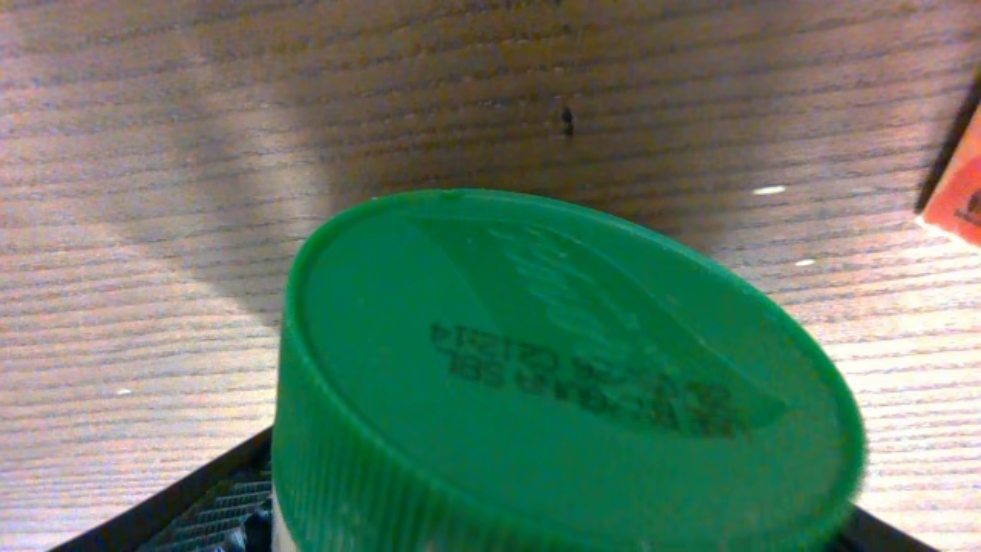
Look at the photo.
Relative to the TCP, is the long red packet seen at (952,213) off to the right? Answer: Yes.
